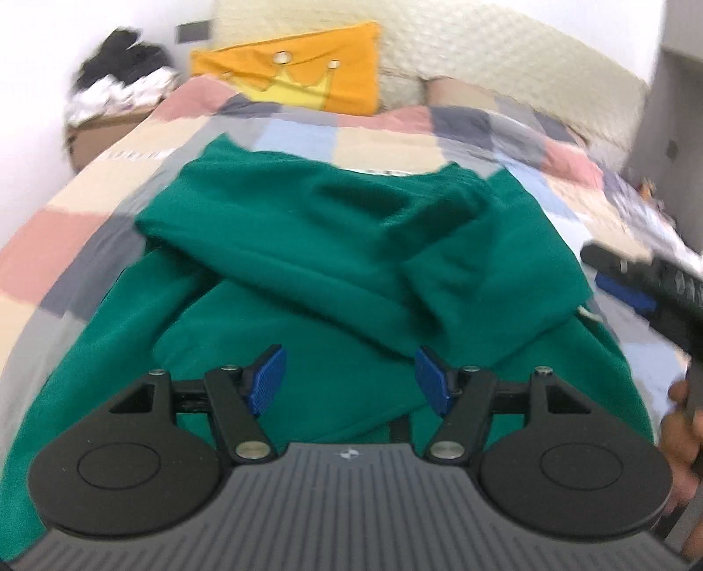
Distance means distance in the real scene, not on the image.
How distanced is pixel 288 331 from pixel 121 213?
0.34m

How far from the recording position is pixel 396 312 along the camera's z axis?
234 millimetres

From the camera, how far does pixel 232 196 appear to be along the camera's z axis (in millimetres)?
278

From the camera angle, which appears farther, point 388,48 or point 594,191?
point 388,48

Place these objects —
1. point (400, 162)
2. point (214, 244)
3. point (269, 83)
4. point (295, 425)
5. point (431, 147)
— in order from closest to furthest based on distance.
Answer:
point (295, 425), point (214, 244), point (400, 162), point (431, 147), point (269, 83)

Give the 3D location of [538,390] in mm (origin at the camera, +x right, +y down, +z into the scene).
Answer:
(53, 33, 80)

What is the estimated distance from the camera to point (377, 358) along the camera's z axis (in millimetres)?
227

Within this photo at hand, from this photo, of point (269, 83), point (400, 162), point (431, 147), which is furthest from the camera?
point (269, 83)

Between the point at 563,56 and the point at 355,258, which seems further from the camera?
the point at 563,56

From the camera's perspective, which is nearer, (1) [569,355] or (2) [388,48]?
(1) [569,355]

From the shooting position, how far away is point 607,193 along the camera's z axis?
2.464 feet

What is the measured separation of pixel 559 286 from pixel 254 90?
2.863 ft

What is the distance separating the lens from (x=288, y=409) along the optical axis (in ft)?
0.67

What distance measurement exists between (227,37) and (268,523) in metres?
1.25

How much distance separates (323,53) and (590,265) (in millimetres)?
941

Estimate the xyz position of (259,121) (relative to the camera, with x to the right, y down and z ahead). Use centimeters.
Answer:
(-21.8, -35.4, 68.3)

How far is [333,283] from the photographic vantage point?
9.05 inches

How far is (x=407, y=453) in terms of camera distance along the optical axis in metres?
0.06

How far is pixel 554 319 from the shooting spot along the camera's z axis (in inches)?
10.81

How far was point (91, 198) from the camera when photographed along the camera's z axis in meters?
0.40

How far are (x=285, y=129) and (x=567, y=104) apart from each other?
1.04 metres

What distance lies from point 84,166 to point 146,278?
102.9 centimetres

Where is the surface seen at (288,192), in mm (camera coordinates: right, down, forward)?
(-56, -70, 273)
